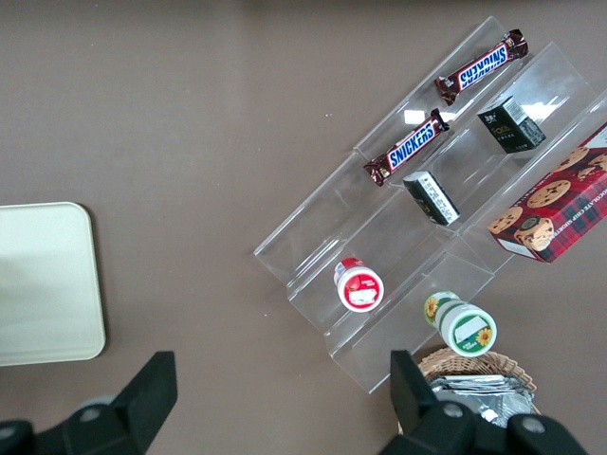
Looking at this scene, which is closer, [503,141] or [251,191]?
[503,141]

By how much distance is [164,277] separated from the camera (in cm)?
60.2

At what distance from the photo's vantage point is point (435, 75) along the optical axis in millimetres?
579

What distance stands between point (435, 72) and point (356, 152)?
0.17 metres

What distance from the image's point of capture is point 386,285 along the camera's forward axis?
0.60 meters

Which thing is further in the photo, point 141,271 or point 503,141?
point 141,271

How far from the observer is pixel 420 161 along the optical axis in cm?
57.6

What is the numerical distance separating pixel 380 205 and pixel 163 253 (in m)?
0.35

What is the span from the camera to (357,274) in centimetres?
40.9

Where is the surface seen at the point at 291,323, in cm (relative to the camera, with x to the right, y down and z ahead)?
(-2.9, 16.3, 61.7)

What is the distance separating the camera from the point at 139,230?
59.2cm

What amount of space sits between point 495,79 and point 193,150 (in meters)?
0.47

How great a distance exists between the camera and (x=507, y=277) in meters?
0.62

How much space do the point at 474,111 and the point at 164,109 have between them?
0.47 m

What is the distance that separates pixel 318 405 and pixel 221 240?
0.32 m

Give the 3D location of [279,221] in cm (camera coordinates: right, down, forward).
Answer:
(-4.8, -0.5, 59.9)

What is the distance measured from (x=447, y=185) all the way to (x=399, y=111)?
5.42 inches

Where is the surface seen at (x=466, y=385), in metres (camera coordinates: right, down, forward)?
(0.237, 0.244, 0.573)

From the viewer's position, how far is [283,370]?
2.054 feet

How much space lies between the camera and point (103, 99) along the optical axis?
22.31 inches
